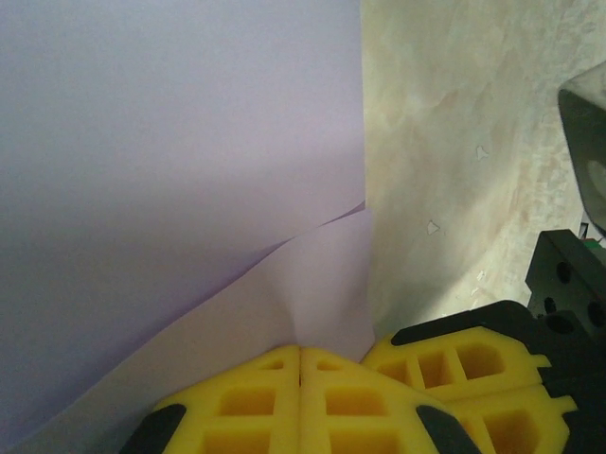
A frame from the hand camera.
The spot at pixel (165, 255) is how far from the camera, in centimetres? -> 6.5 centimetres or so.
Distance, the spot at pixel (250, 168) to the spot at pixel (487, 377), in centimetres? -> Just about 7.8 centimetres.
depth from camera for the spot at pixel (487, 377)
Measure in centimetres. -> It's about 9.3 centimetres away.
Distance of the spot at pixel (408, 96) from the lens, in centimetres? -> 11.4 centimetres or so.
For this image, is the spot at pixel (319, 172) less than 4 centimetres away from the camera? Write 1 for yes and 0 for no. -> 0
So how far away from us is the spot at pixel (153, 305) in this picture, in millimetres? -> Roughly 65 millimetres.
